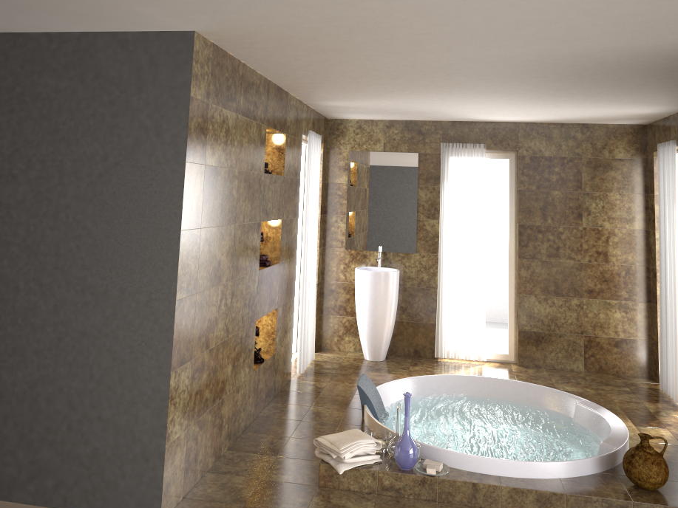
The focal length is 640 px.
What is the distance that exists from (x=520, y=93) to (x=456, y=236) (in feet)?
7.37

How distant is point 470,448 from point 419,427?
1.47ft

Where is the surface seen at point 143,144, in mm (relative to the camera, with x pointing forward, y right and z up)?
(3384, -1055, 580)

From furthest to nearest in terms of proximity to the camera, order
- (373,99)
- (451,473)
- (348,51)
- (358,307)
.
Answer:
(358,307), (373,99), (451,473), (348,51)

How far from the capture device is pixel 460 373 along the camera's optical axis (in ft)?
21.5

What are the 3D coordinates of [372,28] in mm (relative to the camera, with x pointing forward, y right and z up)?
(3106, 172, 1135)

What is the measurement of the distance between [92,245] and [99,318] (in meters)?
0.38

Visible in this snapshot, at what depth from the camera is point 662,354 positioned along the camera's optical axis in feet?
20.3

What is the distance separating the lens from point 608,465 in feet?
13.5

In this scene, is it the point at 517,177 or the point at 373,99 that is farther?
the point at 517,177

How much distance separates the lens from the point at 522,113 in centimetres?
601

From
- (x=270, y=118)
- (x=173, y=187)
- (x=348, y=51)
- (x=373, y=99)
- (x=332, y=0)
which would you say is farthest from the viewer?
(x=373, y=99)

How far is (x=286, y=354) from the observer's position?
19.2 ft

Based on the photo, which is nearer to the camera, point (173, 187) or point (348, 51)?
point (173, 187)

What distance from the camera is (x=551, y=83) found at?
4.44 meters

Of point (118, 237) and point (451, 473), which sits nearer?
point (118, 237)

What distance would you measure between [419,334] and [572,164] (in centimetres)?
240

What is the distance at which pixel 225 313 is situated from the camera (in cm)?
418

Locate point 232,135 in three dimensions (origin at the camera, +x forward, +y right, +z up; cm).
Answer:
(402, -68, 75)

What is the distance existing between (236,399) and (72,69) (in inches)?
94.2

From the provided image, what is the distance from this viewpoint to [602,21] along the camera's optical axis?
2.83 m

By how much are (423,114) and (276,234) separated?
2105 mm

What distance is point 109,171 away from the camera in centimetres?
343
